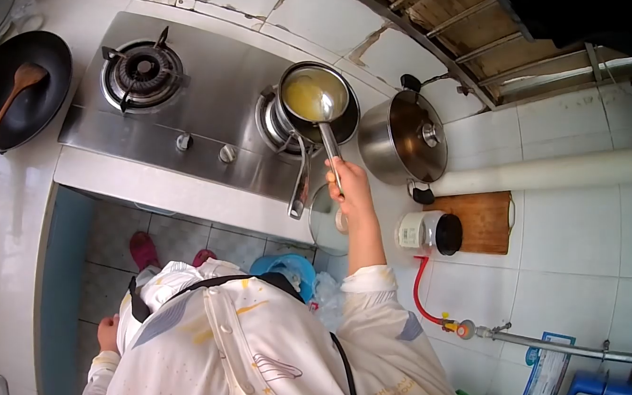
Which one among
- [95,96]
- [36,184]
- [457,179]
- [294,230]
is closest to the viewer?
[36,184]

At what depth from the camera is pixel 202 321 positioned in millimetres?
311

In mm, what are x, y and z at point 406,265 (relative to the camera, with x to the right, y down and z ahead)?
(320, 225, 951)

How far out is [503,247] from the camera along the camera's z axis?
710 mm

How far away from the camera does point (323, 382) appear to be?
0.775ft

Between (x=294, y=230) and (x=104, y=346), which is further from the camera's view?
(x=294, y=230)

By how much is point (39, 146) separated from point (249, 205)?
526 mm

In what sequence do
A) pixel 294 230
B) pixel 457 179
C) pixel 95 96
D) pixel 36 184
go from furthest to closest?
pixel 457 179 > pixel 294 230 > pixel 95 96 > pixel 36 184

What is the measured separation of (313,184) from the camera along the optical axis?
29.74 inches

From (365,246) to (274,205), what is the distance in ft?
1.016

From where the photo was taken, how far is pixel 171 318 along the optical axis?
29.0cm

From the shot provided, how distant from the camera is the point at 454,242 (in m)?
0.784

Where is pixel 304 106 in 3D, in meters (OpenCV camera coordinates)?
(-0.021, -0.213, 0.661)

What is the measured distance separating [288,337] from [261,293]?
121 mm

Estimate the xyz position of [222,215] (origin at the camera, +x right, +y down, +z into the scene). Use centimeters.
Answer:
(-21.1, 4.0, 63.7)

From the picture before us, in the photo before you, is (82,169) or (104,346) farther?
(82,169)

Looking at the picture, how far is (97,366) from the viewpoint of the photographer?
1.060 feet

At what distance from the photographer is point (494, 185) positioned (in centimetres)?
73.7

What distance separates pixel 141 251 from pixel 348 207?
3.430 ft

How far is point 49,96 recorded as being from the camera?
41.9 centimetres

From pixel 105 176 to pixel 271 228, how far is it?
0.408m

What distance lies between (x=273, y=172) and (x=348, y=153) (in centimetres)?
23.6
